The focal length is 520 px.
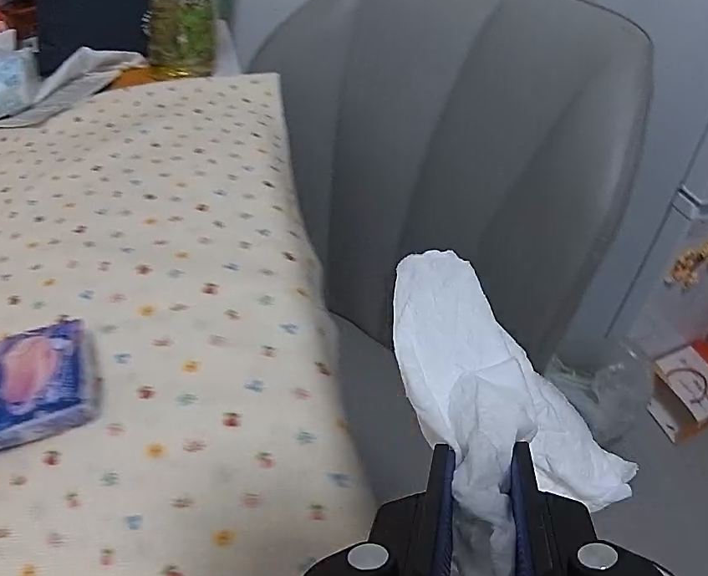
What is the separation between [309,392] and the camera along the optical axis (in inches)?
9.23

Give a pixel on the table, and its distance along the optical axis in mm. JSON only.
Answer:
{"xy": [160, 262], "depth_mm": 293}

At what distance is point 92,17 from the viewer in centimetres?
52.0

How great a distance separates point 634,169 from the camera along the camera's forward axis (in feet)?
1.199

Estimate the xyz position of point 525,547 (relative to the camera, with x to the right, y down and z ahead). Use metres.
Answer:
(0.027, 0.044, 0.075)

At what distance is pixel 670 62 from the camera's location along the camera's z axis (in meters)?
0.750

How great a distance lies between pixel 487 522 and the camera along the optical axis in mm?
106

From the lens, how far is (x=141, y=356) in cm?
24.1

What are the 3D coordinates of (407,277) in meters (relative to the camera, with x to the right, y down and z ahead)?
(0.016, -0.003, 0.152)

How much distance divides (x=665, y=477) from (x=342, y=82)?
3.505 feet

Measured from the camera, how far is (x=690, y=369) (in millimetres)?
1085

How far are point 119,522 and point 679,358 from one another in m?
1.319

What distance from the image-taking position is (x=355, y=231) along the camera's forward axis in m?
0.634

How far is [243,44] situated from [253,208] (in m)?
0.735

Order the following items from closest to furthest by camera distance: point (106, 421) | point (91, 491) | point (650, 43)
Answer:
point (91, 491) < point (106, 421) < point (650, 43)

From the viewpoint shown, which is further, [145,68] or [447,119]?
[145,68]

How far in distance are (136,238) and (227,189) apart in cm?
7.8

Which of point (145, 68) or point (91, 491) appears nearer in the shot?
point (91, 491)
